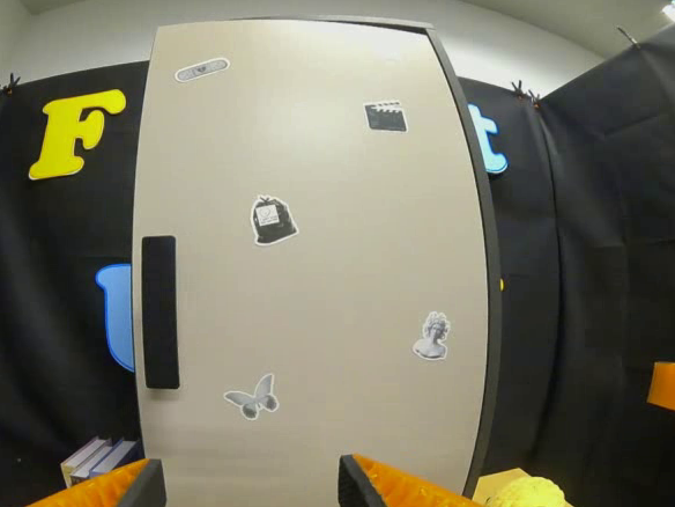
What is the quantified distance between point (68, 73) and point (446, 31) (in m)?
1.322

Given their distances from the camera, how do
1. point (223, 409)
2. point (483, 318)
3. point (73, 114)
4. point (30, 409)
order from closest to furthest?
point (223, 409) → point (483, 318) → point (30, 409) → point (73, 114)

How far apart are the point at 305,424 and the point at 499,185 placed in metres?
0.900

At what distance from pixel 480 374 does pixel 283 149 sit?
0.345 meters

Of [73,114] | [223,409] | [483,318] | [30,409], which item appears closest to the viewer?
[223,409]

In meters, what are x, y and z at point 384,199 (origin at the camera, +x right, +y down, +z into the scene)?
(0.050, -0.063, 0.382)

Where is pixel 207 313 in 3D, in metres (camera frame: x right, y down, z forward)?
(-0.126, 0.066, 0.341)

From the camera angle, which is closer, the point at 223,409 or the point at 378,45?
the point at 223,409

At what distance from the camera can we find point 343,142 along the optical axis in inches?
15.27

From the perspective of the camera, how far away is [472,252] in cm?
38.3

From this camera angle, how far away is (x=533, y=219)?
97.0cm

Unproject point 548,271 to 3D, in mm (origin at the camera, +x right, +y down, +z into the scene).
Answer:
(619, 41, 949)

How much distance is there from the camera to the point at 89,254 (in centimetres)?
74.7

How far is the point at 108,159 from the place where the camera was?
0.799m

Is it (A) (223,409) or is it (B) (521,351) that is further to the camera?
(B) (521,351)

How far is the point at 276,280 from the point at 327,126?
0.199 metres

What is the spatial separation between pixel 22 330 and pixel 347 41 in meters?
1.010

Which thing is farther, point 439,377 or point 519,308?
point 519,308

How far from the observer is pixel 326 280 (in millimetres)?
363

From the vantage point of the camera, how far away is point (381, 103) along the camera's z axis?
1.317 ft

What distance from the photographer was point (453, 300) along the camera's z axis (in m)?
0.375

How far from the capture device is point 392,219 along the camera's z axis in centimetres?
38.0

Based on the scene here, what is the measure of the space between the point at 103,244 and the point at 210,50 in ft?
2.003
